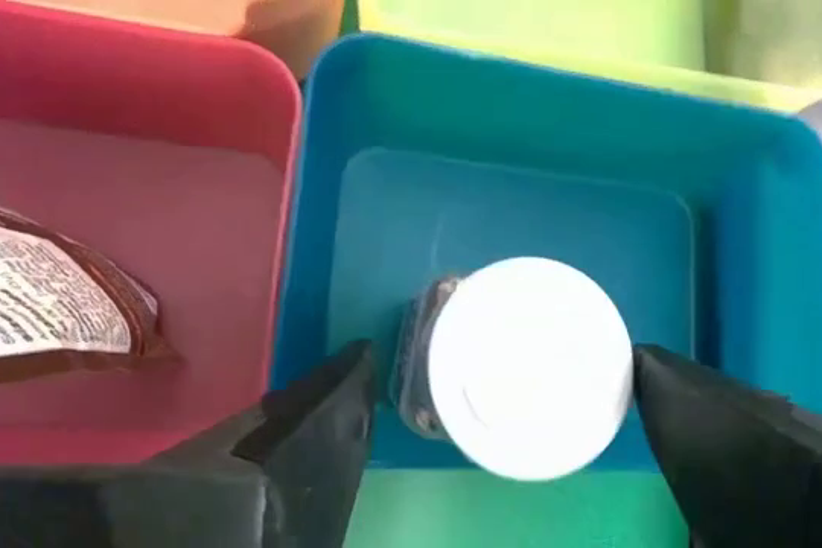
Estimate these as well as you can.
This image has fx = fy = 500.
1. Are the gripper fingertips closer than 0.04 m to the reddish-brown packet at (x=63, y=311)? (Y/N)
N.
